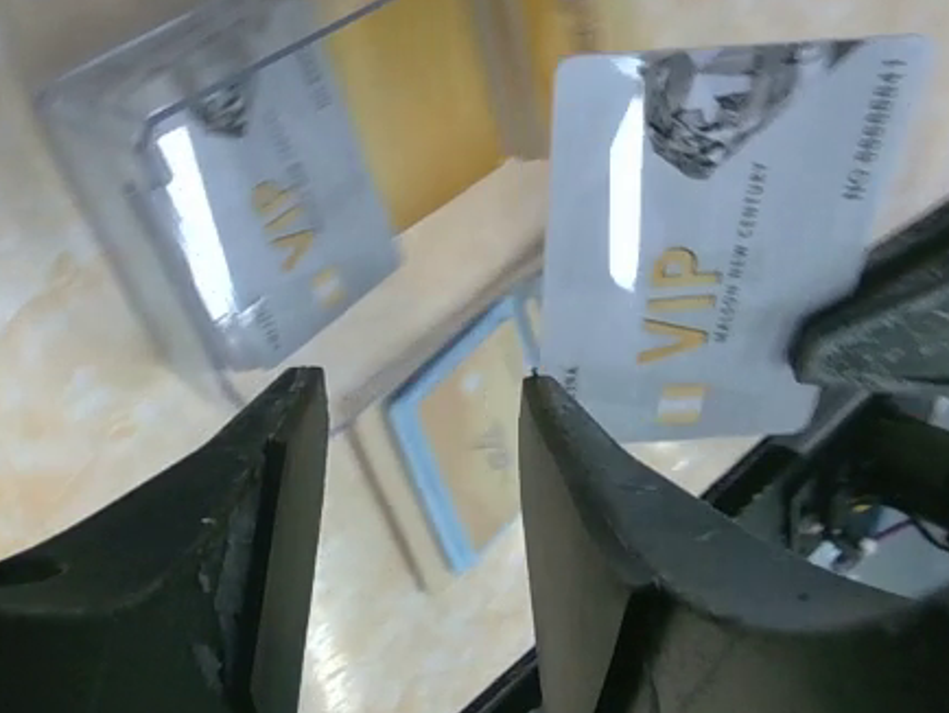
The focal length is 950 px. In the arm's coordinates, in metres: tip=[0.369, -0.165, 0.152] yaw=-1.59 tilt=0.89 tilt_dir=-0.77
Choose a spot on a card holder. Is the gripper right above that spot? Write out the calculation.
Card holder: pixel (469, 431)
Where the gripper would land: (85, 247)
Gap right in the picture ≈ 0.141 m
Gap up in the picture ≈ -0.092 m
Picture right, in the arm's axes = (cos(yaw), sin(yaw)) = (cos(-1.59), sin(-1.59)) = (-0.019, -1.000)
Picture up, in the arm's axes = (-sin(yaw), cos(yaw)) = (1.000, -0.019)
Move = gap right × picture right + gap up × picture up = 0.141 × (-0.019, -1.000) + (-0.092) × (1.000, -0.019) = (-0.095, -0.139) m
Goal = tip + move = (0.369, -0.165) + (-0.095, -0.139) = (0.274, -0.304) m
Distance to move = √((-0.095)² + (-0.139)²) = 0.168 m
Lined up (within 0.02 m)? 0.168 ≥ 0.02, so no
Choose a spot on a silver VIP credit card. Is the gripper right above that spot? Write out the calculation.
Silver VIP credit card: pixel (731, 235)
Where the gripper would land: (85, 247)
Gap right in the picture ≈ 0.049 m
Gap up in the picture ≈ 0.024 m
Picture right, in the arm's axes = (cos(yaw), sin(yaw)) = (cos(-1.59), sin(-1.59)) = (-0.019, -1.000)
Picture up, in the arm's axes = (-sin(yaw), cos(yaw)) = (1.000, -0.019)
Move = gap right × picture right + gap up × picture up = 0.049 × (-0.019, -1.000) + 0.024 × (1.000, -0.019) = (0.023, -0.049) m
Goal = tip + move = (0.369, -0.165) + (0.023, -0.049) = (0.392, -0.214) m
Distance to move = √(0.023² + (-0.049)²) = 0.054 m
Lined up (within 0.02 m)? 0.054 ≥ 0.02, so no
